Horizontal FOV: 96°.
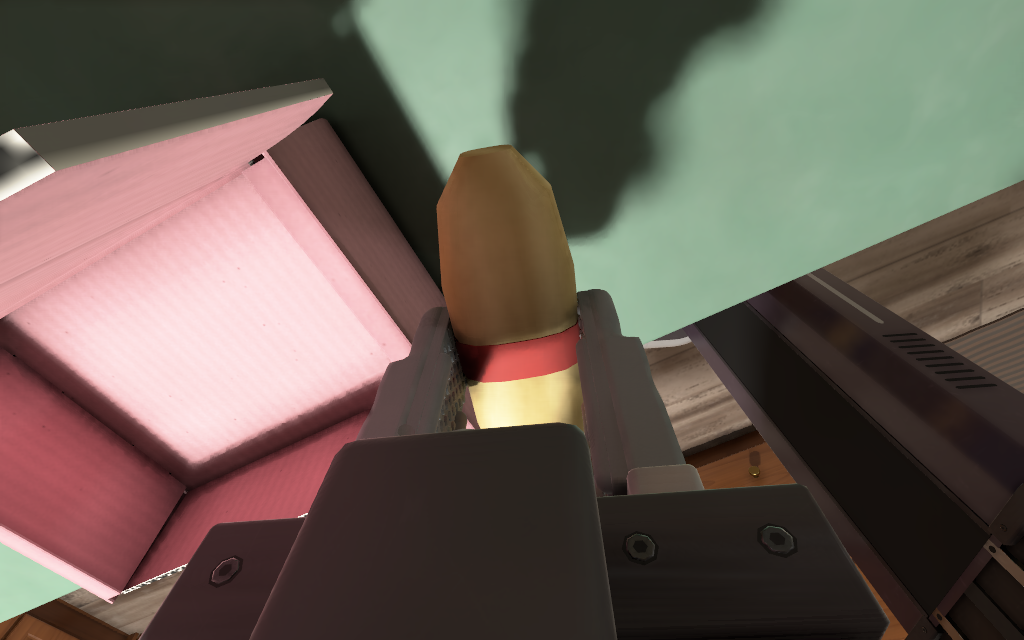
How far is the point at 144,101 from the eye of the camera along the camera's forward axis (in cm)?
20.8

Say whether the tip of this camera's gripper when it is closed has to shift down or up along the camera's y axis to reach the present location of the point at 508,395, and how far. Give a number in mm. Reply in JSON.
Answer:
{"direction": "down", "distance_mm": 20}

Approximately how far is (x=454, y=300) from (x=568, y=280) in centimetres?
3.3

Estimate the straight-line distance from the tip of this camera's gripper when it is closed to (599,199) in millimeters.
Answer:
117

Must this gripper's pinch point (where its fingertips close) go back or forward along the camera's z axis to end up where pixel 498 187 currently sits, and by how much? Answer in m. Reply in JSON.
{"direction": "back", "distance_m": 0.039}

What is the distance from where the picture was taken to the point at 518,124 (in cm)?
22.3

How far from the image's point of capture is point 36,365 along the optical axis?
0.880 feet

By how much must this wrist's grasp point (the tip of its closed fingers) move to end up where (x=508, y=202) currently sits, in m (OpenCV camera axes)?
(-0.004, -0.035, -0.039)

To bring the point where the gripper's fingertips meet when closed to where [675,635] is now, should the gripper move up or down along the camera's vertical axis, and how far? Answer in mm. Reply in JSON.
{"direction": "down", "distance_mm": 33}

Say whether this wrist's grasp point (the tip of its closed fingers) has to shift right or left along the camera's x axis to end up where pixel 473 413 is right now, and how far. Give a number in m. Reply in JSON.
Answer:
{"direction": "left", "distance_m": 0.021}

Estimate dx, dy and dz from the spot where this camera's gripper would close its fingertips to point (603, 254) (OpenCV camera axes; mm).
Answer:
(49, -41, 101)

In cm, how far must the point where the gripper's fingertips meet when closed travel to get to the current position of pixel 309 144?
11.4

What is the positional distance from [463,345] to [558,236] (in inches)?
1.73

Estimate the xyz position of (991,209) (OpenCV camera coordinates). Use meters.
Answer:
(1.241, -0.286, 1.197)

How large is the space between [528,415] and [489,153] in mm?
83

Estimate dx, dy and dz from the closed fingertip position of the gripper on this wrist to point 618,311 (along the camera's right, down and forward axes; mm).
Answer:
(61, -10, 120)

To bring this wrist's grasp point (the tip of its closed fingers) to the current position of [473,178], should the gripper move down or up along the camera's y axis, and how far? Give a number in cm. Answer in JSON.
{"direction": "up", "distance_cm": 4.1}

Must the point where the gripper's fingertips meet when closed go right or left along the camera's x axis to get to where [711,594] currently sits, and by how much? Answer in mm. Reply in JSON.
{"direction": "right", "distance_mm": 22}

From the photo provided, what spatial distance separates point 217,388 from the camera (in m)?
0.28

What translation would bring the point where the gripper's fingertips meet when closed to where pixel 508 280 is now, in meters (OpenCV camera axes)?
(-0.004, -0.015, -0.030)
